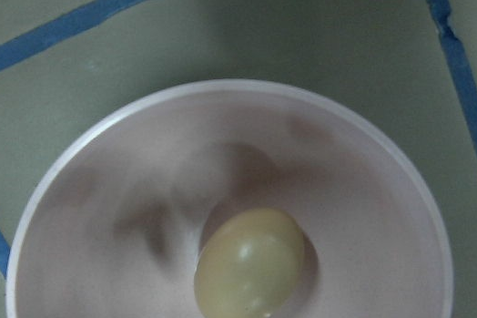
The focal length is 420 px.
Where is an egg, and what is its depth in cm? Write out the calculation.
Location: (250, 263)
Edge pixels: (202, 313), (295, 221)
Apparent size = sqrt((295 - 202)^2 + (313 - 221)^2) = 131 px
Actual size ≈ 5.6 cm
Distance = focal length * actual size / apparent size = 420 * 5.6 / 131 = 18.0 cm
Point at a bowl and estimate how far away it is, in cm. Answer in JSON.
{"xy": [116, 224], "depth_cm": 18.7}
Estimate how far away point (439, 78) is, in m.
0.202
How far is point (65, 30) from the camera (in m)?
0.188
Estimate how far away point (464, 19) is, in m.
0.198
